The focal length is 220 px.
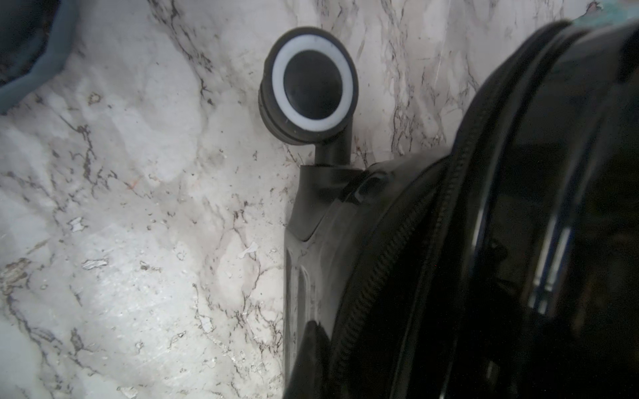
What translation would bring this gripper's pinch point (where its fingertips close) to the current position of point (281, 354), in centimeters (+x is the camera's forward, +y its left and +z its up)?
(10.0, 3.6, -7.4)

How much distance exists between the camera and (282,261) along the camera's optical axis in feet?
0.591

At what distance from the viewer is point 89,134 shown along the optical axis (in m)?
0.119

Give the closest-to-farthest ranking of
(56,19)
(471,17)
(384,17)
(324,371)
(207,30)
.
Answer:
(324,371), (56,19), (207,30), (384,17), (471,17)

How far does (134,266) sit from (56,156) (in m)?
0.067

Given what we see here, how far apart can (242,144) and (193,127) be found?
30 millimetres

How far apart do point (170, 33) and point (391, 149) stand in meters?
0.180

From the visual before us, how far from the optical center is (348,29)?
17.3 cm

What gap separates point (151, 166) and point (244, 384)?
173 millimetres

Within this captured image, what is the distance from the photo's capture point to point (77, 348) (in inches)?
5.18

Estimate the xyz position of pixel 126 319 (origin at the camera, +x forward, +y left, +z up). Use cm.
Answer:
(14.0, 12.3, -6.9)

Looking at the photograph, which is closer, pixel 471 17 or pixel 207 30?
pixel 207 30

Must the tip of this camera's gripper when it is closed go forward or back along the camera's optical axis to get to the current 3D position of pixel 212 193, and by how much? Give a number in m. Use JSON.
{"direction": "forward", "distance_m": 0.055}

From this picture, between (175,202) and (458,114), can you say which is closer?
(175,202)

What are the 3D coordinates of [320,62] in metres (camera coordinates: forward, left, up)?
(0.120, 0.001, 0.071)

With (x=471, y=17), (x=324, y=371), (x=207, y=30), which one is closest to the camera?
(x=324, y=371)

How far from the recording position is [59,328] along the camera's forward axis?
12.7 cm

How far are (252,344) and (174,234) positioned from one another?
10.4cm

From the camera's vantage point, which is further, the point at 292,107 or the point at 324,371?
the point at 292,107

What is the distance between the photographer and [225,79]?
0.143m

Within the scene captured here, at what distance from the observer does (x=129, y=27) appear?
0.119m

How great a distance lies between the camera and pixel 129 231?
134 millimetres

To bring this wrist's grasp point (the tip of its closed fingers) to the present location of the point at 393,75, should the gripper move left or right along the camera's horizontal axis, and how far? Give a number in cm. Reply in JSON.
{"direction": "right", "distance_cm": 6.4}

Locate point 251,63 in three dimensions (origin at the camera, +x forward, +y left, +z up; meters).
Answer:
(0.148, 0.046, 0.086)

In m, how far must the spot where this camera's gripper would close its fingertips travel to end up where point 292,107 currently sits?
0.102

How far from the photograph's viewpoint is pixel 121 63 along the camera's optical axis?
12.0cm

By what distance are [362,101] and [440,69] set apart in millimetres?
100
